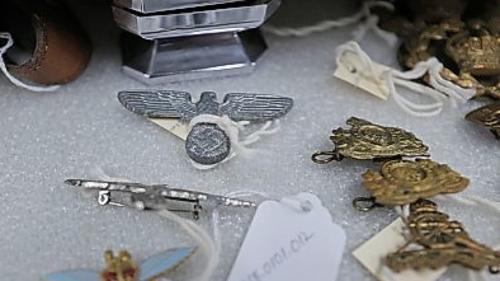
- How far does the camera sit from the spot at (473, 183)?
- 34.0 cm
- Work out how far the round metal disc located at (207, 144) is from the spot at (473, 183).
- 9.3 cm
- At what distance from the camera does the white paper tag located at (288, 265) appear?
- 31.3 cm
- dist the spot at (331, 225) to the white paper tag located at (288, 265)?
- 2.2 cm
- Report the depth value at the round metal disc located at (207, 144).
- 33.9 cm
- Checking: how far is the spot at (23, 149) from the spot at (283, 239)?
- 10.2 cm
